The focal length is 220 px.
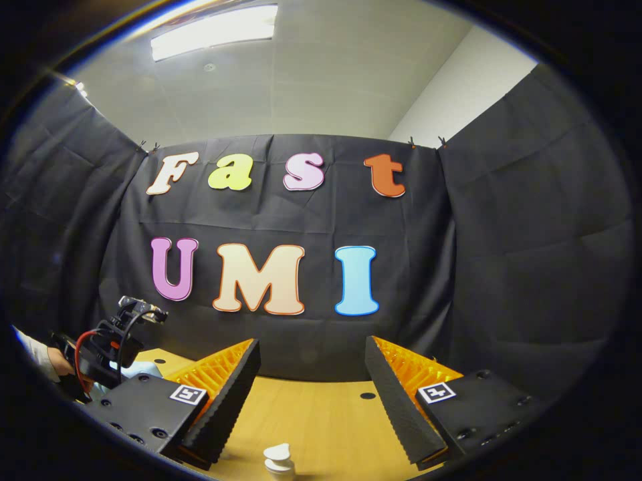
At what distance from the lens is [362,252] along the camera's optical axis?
2.828ft

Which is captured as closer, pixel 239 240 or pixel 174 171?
pixel 239 240

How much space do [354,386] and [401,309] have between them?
0.42 meters

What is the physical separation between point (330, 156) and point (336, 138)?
0.553ft

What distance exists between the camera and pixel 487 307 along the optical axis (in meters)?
0.61

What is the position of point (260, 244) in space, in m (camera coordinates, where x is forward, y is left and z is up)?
(0.865, 0.253, -0.017)

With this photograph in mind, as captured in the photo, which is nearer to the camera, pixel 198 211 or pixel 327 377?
pixel 327 377

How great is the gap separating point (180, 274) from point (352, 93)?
2365mm

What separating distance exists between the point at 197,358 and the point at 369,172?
4.366 feet

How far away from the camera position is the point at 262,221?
0.91m

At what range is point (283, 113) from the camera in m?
2.06

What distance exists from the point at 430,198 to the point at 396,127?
72.86 inches

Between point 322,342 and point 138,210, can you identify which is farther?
point 138,210

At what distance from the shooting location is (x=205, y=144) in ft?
3.49

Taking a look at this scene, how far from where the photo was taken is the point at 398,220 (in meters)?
0.92

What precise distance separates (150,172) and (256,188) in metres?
0.82

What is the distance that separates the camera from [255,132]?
7.820 feet

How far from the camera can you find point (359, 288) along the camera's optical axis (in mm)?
809

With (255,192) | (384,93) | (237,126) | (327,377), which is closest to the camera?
(327,377)

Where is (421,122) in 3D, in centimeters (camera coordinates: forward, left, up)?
(160.5, -98.9, 131.5)

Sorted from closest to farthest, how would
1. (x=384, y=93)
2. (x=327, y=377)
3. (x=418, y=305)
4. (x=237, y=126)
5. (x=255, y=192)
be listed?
(x=327, y=377) < (x=418, y=305) < (x=255, y=192) < (x=384, y=93) < (x=237, y=126)

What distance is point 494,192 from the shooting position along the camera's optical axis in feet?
2.16

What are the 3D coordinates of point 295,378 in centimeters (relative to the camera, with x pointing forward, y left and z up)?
(70.5, 10.4, -65.0)
